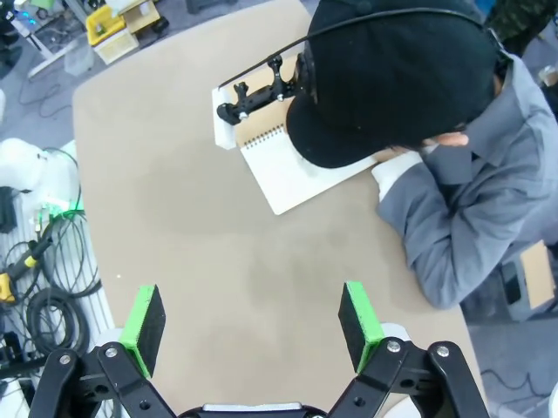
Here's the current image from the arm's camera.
closer one (the spot at (57, 131), the spot at (208, 87)) - the spot at (208, 87)
the spot at (368, 98) camera range - 24.1 cm
front-most of the spot at (523, 315), the spot at (201, 286) - the spot at (201, 286)
the spot at (71, 216) z-depth - 69.6 cm
viewer distance to the spot at (145, 173) - 56.4 cm
the spot at (201, 286) to the spot at (57, 131) dist - 176.9 cm
the spot at (368, 98)–the spot at (208, 87) distance - 44.3 cm
